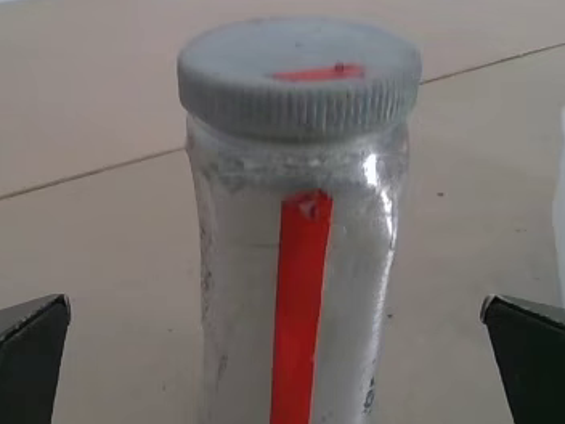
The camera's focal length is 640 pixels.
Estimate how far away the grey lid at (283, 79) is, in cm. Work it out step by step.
Actual size ≈ 4.7 cm
Endpoints: (178, 79), (419, 79)
Size in pixels = 419 − 178 = 241 px
Distance from the camera = focal length × actual size / size in pixels = 640 × 4.7 / 241 = 12.5 cm
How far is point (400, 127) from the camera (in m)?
0.13
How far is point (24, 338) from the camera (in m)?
0.08
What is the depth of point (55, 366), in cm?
9.6
